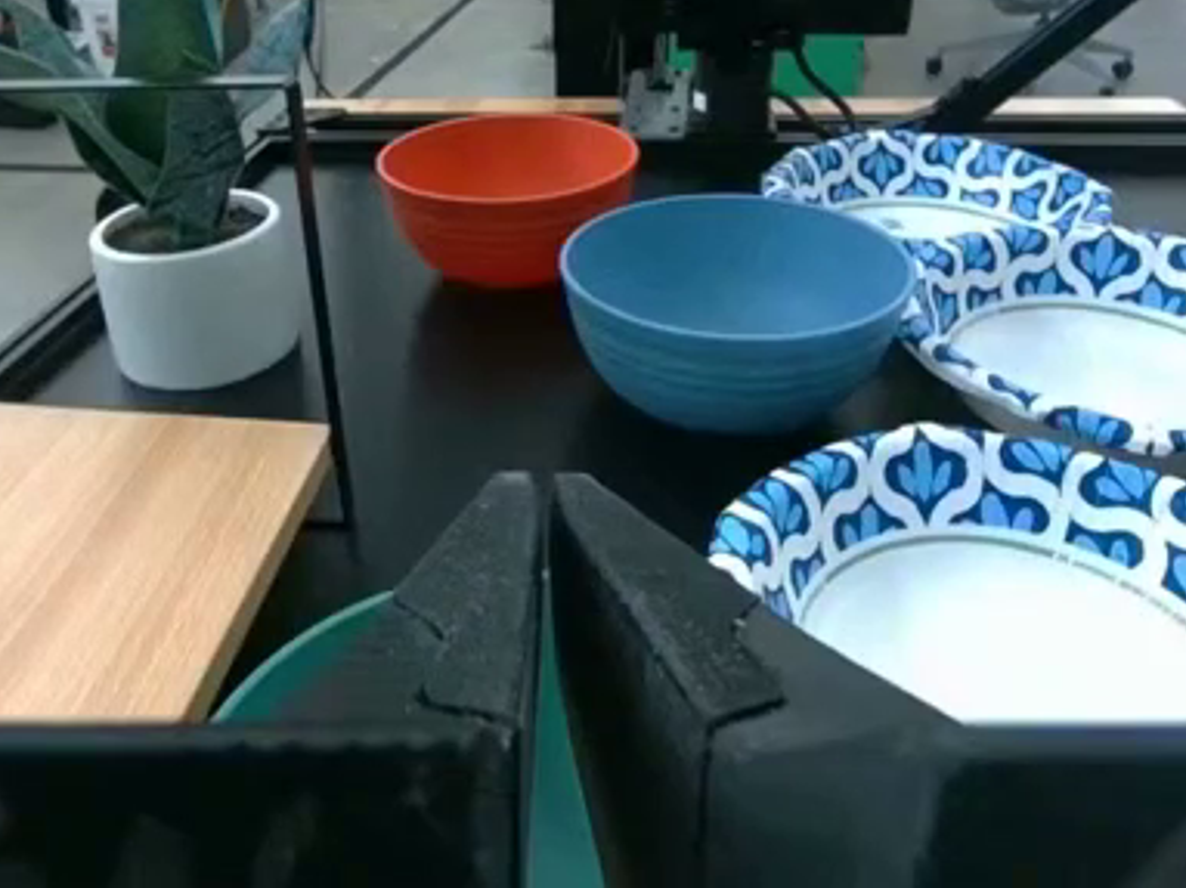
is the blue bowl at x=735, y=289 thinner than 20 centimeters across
yes
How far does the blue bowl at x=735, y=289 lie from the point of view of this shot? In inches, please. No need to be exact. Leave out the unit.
19
